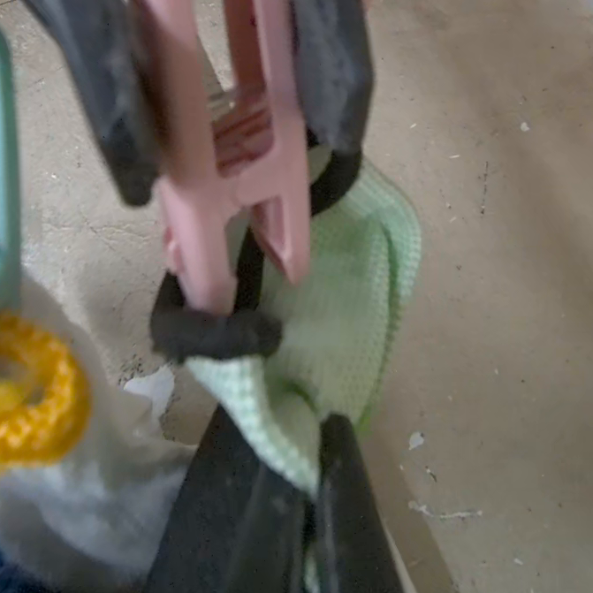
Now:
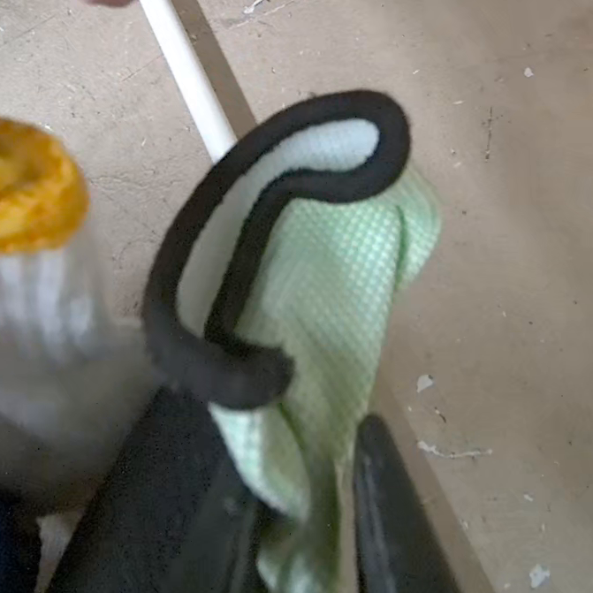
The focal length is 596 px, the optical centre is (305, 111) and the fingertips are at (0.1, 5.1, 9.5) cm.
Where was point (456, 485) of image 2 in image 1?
[448, 547]
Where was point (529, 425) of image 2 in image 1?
[520, 486]
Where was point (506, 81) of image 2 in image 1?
[503, 135]
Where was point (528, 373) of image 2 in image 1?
[519, 433]
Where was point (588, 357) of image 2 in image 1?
[579, 418]
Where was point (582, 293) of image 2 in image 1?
[575, 352]
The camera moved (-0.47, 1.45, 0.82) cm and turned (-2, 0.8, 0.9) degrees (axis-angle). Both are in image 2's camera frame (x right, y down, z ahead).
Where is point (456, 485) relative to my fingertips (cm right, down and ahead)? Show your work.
In image 1: (448, 547)
Lens distortion: small, but non-square pixels can throw off triangulation
Depth by eye ≈ 23.0 cm
Right of the camera ≈ 5.8 cm
Down from the camera ≈ 13.5 cm
Offset = (right, down, depth) - fingertips = (5.8, 13.5, 23.0) - (0.1, 5.1, 9.5) = (5.7, 8.4, 13.5) cm
Between the fingers? no
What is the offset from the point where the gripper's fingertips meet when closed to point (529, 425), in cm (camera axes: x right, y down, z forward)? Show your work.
In image 1: (520, 486)
Lens distortion: small, but non-square pixels can throw off triangulation
Depth by eye ≈ 24.3 cm
Right of the camera ≈ 9.1 cm
Down from the camera ≈ 12.0 cm
Offset = (right, down, depth) - fingertips = (9.1, 12.0, 24.3) - (0.1, 5.1, 9.5) = (9.0, 6.9, 14.8) cm
Between the fingers? no
